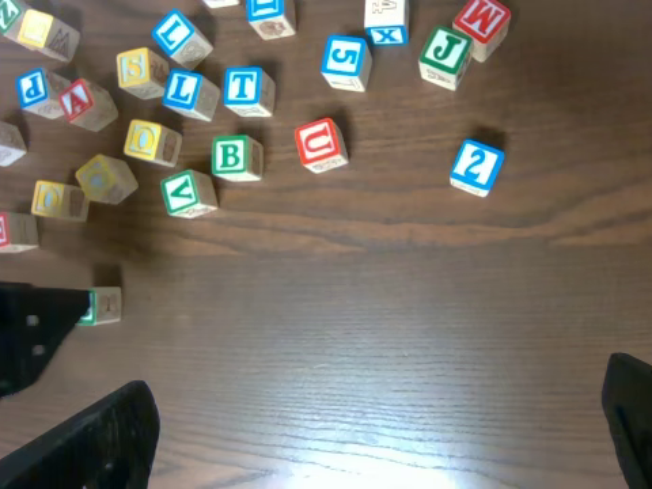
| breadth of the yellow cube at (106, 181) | 4.0 centimeters |
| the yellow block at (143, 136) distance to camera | 36.0 centimeters |
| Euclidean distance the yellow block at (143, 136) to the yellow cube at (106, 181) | 5.0 centimeters |
